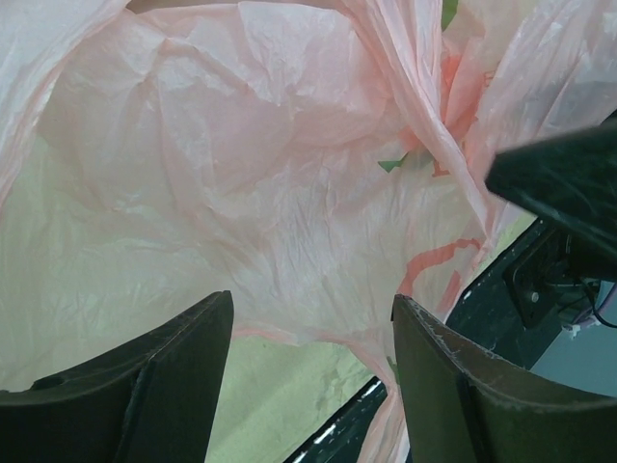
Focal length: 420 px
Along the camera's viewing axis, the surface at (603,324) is 45.4 centimeters out.
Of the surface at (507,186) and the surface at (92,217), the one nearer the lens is the surface at (507,186).
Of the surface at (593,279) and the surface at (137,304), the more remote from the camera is the surface at (593,279).
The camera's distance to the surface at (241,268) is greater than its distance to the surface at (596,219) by 12.7 centimeters.
